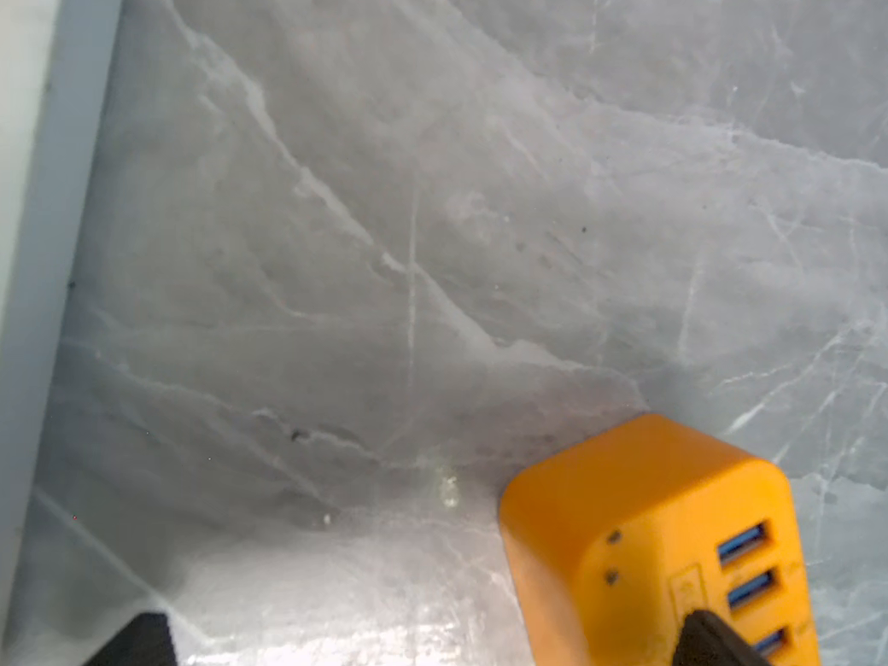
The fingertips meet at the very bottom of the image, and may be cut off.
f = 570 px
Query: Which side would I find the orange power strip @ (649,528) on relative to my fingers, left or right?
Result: right
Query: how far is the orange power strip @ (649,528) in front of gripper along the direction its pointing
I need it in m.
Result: 0.012 m
